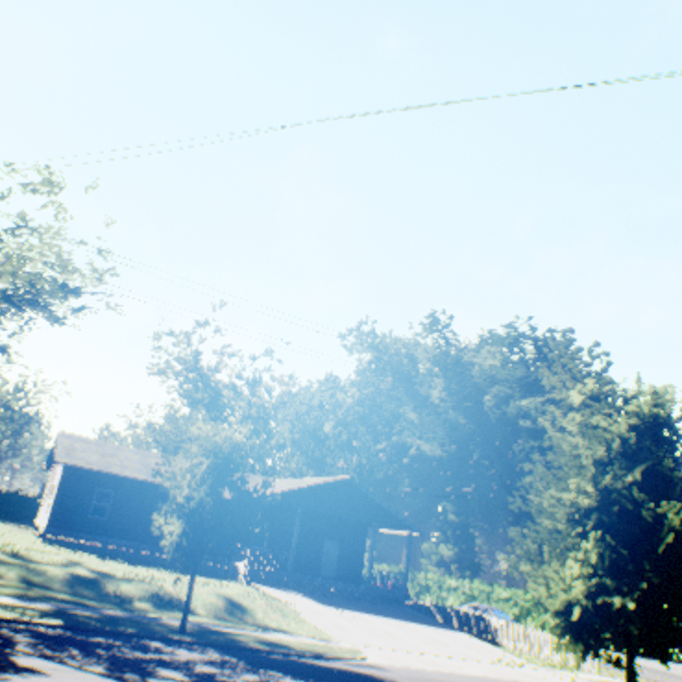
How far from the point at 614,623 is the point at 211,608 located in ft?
54.2

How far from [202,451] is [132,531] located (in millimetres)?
18868

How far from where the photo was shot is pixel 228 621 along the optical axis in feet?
70.9

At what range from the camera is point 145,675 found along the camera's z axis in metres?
11.9

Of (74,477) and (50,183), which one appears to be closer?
(50,183)

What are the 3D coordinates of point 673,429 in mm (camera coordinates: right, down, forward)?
(5655, 1531, 10927)

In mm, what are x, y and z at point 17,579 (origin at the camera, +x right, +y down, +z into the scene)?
(-11433, 8420, 19972)

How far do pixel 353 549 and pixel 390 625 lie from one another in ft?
39.6

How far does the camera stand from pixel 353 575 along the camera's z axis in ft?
130

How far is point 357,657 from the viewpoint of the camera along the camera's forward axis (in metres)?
19.1

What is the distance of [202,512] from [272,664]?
4487 mm

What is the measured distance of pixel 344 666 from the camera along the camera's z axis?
57.9ft

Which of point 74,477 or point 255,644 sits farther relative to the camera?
point 74,477

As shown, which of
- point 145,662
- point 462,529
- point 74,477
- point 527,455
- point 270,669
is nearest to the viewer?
point 145,662

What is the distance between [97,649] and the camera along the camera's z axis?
1326cm

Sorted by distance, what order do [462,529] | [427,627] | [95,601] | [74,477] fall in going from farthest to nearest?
[462,529], [74,477], [427,627], [95,601]

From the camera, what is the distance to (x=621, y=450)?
1103cm

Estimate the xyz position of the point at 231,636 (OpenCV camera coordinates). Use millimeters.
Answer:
(-3413, 9027, 18050)

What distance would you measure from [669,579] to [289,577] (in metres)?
25.0

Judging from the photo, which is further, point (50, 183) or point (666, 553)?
point (50, 183)

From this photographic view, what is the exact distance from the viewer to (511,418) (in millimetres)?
77311

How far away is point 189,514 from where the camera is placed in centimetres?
1719

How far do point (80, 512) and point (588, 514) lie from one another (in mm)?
29230
